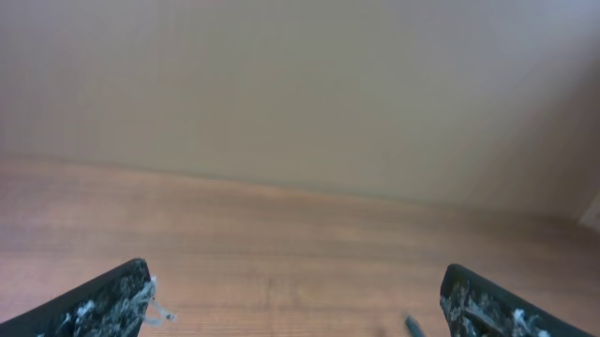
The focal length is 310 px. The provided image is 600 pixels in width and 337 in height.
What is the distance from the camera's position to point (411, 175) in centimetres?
72.1

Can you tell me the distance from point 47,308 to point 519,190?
3.199 feet

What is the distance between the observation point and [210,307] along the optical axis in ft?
1.087

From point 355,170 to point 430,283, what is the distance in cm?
29.6

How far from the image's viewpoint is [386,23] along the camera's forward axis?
0.573 meters

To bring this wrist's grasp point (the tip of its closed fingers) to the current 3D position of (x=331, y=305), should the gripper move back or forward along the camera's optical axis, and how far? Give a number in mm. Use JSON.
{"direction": "forward", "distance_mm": 277}

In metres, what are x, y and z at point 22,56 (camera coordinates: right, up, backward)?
(-0.453, 0.185, -0.492)

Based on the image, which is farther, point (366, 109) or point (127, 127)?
point (366, 109)

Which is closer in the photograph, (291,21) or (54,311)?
(54,311)

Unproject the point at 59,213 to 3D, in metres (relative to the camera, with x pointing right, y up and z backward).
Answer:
(-0.336, -0.062, -0.419)

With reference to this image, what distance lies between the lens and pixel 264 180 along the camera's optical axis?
659 mm

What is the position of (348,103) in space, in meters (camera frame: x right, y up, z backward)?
(0.098, 0.136, -0.624)

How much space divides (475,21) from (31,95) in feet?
2.738

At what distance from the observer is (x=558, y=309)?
18.36 inches

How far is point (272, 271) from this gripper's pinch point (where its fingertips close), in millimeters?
330

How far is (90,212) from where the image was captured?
17.16 inches

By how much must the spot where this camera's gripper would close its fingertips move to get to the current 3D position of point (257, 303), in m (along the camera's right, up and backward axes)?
(-0.049, -0.122, -0.255)

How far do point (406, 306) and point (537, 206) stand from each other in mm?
682

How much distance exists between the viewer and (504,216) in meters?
0.790

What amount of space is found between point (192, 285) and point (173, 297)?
0.025 m

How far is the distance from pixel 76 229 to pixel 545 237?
939mm

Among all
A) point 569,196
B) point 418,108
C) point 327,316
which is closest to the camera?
point 327,316

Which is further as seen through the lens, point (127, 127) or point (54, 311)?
point (127, 127)

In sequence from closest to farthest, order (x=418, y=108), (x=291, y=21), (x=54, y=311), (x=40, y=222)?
1. (x=54, y=311)
2. (x=40, y=222)
3. (x=291, y=21)
4. (x=418, y=108)

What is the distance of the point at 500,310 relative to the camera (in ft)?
0.228

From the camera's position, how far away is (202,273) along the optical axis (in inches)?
14.78

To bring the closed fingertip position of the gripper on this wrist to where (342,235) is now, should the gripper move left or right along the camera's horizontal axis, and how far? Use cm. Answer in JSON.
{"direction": "right", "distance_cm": 7.4}
